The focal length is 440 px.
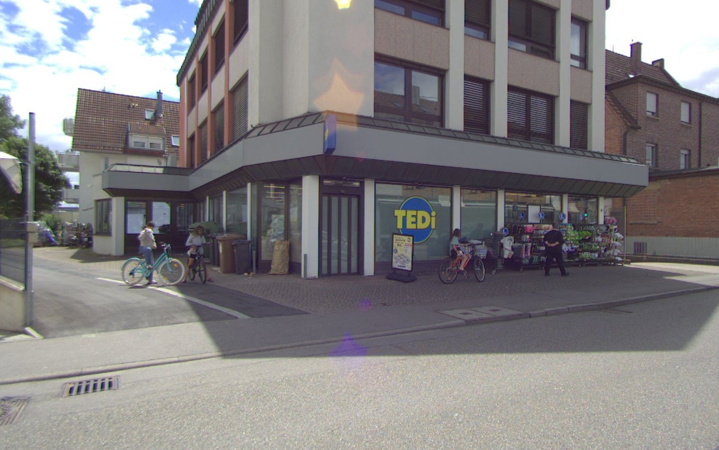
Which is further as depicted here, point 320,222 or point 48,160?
point 48,160

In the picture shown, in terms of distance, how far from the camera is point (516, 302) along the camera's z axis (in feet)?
29.5

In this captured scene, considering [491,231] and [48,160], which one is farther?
[48,160]

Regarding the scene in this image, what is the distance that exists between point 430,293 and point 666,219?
2004cm

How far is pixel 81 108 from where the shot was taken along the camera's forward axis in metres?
36.4

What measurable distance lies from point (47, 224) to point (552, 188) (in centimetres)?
3142

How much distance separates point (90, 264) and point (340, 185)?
10010 millimetres

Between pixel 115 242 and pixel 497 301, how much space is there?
686 inches

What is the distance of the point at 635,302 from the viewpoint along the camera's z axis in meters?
9.64

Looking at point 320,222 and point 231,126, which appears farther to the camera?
point 231,126

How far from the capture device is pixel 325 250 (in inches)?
455

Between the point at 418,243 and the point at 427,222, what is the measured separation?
2.14ft

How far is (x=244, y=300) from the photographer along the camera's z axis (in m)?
8.29

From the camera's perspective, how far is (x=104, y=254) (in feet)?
63.7

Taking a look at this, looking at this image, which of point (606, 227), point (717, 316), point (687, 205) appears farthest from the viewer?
point (687, 205)

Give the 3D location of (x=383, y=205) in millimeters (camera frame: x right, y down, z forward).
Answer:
(661, -527, 12347)

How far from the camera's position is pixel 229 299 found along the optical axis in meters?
8.32

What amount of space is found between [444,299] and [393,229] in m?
2.74

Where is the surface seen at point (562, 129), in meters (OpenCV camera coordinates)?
(7.44, -3.36, 16.12)

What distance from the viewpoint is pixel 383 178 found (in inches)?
483

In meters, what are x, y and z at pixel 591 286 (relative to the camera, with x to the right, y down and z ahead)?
(5.91, 1.51, 11.19)

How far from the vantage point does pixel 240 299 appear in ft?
27.4

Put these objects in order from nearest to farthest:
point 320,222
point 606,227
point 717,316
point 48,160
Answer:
point 717,316
point 320,222
point 606,227
point 48,160
